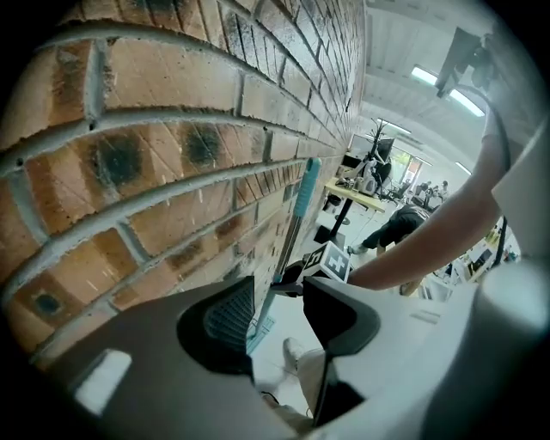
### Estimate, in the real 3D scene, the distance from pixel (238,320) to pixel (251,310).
1.7 cm

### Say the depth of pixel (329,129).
48.6 cm

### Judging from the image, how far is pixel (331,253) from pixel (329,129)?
54.1 cm

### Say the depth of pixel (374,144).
150.9 cm

